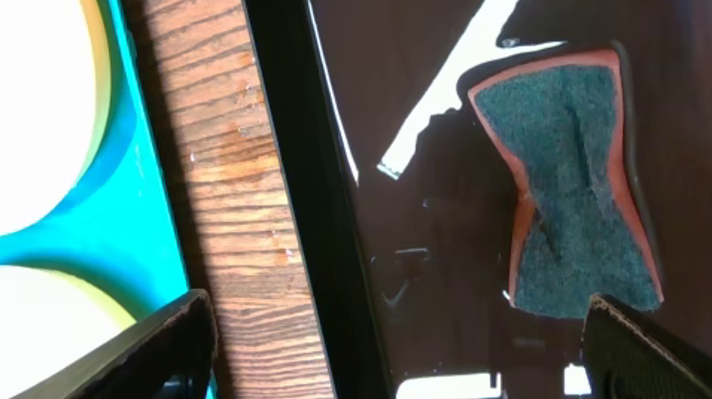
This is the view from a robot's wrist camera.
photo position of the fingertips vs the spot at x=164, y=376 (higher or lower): Higher.
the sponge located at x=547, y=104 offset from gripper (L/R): 50 millimetres right.
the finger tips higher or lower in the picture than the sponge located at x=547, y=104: Lower.
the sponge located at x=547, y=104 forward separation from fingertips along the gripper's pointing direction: 81 millimetres.
